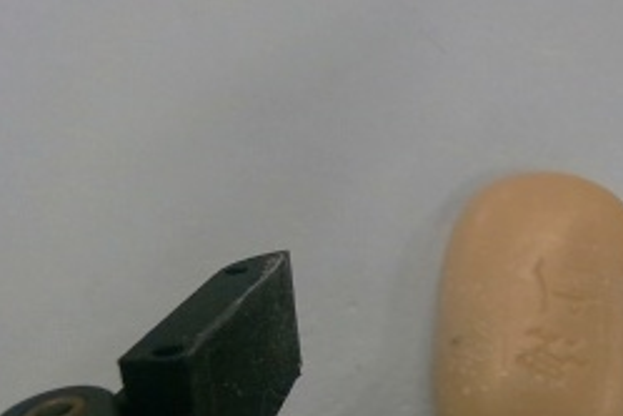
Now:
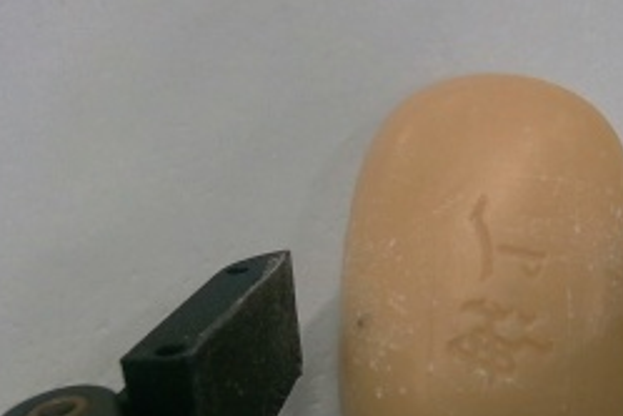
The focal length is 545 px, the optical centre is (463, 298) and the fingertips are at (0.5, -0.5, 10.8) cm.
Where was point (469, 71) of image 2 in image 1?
[524, 166]
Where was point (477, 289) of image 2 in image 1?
[537, 321]
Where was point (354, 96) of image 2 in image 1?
[439, 179]
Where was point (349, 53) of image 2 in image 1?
[435, 149]
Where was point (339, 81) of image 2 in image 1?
[427, 168]
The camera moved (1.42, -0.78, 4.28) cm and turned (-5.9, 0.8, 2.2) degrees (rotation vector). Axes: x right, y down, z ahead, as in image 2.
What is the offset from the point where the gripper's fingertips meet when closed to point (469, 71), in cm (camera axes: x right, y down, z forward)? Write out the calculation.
Same point in image 1: (524, 166)
Lens distortion: small
Corrected for the turn = (524, 166) rotated by (5.9, -0.8, -2.2) degrees = (512, 103)
Disparity in x = 512 - 469 = 43 px
Pixels from centre = 512 - 463 = 49 px
Depth = (focal length * move right - pixels from centre * move ahead) / disparity = (545 * 1.42 - 49 * 4.28) / 43 = (773.9 - 209.72) / 43 = 564.18 / 43 = 13.1 cm
Right of the camera = (x - centre x) * depth / focal length = (469 - 463) * 13.1 / 545 = 0.1 cm
Down from the camera = (y - centre y) * depth / focal length = (71 - 298) * 13.1 / 545 = -5.5 cm
From the fingertips = (right, down, depth) - fingertips = (0.1, -5.5, 13.1) - (0.5, -0.5, 10.8) = (-0.4, -5.0, 2.3) cm
Is that point where the fingertips would close? no
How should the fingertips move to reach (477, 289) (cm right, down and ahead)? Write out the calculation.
Same point in image 1: (537, 321)
Lens distortion: small
Corrected for the turn = (537, 321) rotated by (5.9, -0.8, -2.2) degrees = (529, 262)
Disparity in x = 529 - 477 = 52 px
Pixels from centre = 529 - 463 = 66 px
Depth = (focal length * move right - pixels from centre * move ahead) / disparity = (545 * 1.42 - 66 * 4.28) / 52 = (773.9 - 282.48) / 52 = 491.42 / 52 = 9.5 cm
Right of the camera = (x - centre x) * depth / focal length = (477 - 463) * 9.5 / 545 = 0.2 cm
Down from the camera = (y - centre y) * depth / focal length = (289 - 298) * 9.5 / 545 = -0.2 cm
From the fingertips = (right, down, depth) - fingertips = (0.2, -0.2, 9.5) - (0.5, -0.5, 10.8) = (-0.3, 0.3, -1.3) cm
Is that point where the fingertips would close? yes
